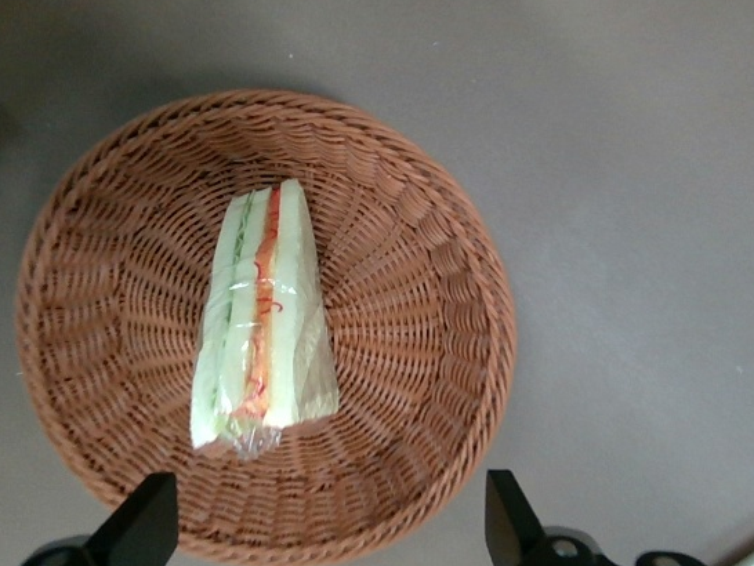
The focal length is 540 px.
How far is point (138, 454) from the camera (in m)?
0.348
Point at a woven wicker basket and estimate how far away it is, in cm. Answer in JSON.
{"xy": [419, 275], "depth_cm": 34.7}
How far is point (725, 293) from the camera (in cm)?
36.4
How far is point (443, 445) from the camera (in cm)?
33.6
